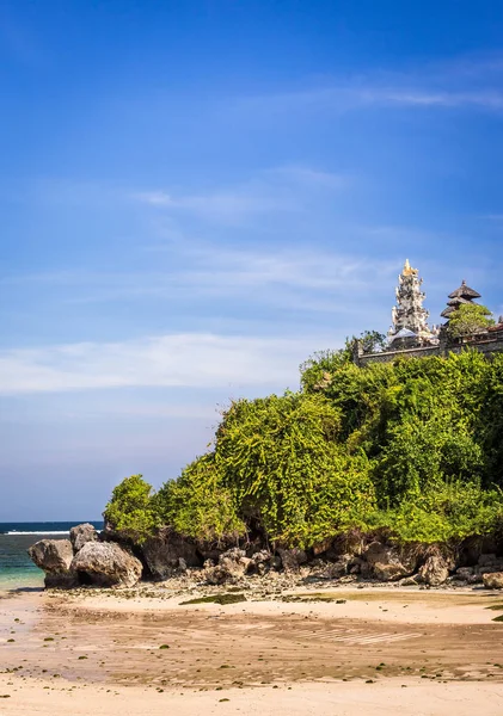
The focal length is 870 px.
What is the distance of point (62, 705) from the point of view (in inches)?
626

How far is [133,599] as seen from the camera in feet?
119

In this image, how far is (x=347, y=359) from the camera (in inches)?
2295

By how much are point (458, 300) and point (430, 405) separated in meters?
33.8

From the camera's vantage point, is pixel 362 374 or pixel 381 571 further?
pixel 362 374

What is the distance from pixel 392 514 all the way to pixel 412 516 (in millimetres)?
1219

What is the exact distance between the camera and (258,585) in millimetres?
37250

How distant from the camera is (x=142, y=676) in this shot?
18797mm

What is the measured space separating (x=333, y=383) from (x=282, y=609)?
23.0 metres

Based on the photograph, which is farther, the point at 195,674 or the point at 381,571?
the point at 381,571

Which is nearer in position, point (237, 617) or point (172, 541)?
point (237, 617)

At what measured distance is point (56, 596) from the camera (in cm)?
4031

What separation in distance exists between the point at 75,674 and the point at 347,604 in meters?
12.0

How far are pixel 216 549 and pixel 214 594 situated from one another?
800cm

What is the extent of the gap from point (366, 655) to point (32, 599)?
23.5 metres

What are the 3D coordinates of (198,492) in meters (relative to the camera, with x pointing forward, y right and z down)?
(43.66, -2.64, 6.76)

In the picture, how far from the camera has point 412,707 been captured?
14.6m

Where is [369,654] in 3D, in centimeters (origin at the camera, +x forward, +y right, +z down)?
(2002, 273, 684)

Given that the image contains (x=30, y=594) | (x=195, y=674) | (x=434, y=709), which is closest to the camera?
(x=434, y=709)

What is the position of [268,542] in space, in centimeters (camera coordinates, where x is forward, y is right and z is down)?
(4244, 82, 902)

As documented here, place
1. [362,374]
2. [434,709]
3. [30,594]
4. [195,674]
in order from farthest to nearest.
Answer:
[362,374]
[30,594]
[195,674]
[434,709]

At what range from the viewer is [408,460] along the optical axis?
132 ft

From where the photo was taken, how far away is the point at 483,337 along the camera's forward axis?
163 ft
